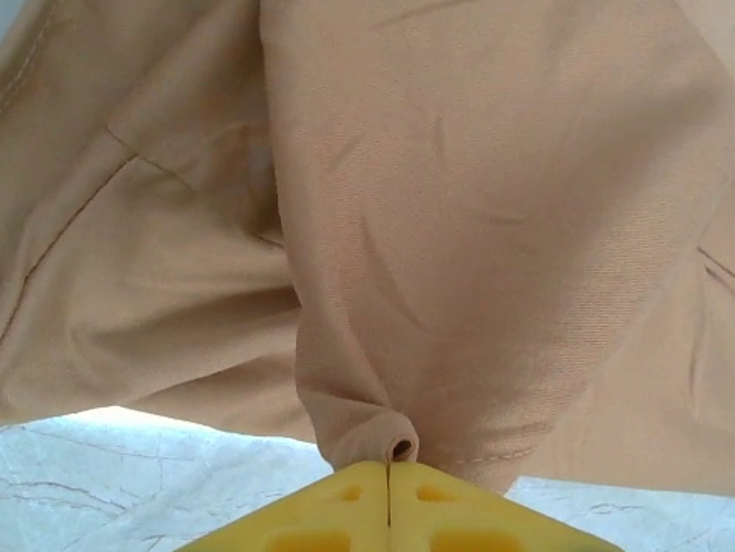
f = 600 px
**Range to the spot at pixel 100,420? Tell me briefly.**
Seen from the camera, the spot at pixel 100,420 lies at a depth of 15.1 centimeters.

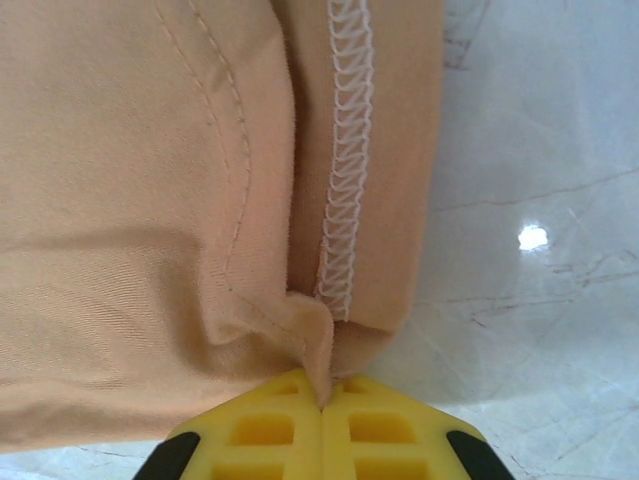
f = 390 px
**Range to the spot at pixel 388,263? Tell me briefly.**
Seen from the camera, the spot at pixel 388,263 lies at a depth of 7.5 centimeters.

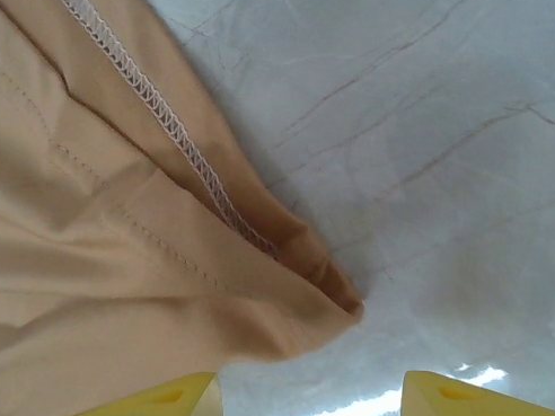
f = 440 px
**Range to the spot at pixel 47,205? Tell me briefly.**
Seen from the camera, the spot at pixel 47,205 lies at a depth of 13.5 centimeters.

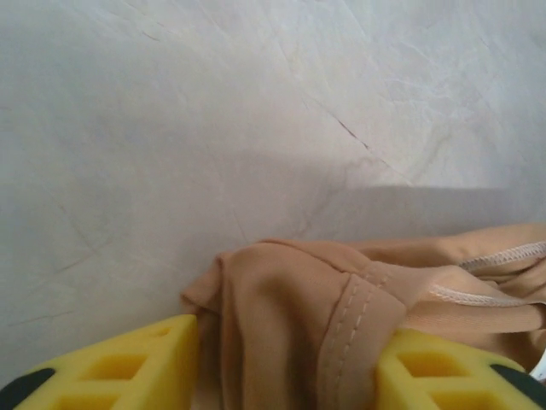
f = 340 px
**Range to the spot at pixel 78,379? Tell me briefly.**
Seen from the camera, the spot at pixel 78,379 lies at a depth of 6.1 centimeters.

